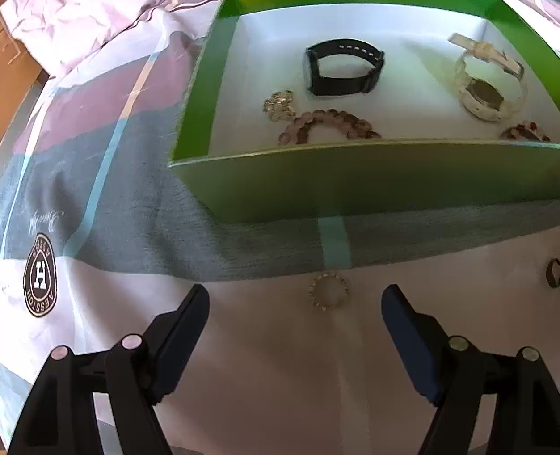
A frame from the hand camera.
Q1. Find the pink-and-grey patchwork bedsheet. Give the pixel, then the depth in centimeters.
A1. (276,401), 13.2 cm

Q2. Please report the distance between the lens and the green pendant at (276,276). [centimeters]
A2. This image doesn't seem to have a green pendant in it.

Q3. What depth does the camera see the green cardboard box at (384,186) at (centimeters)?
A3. Around 12.6 cm.

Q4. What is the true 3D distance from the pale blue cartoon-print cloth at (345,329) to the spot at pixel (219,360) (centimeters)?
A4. There isn't a pale blue cartoon-print cloth in this view.

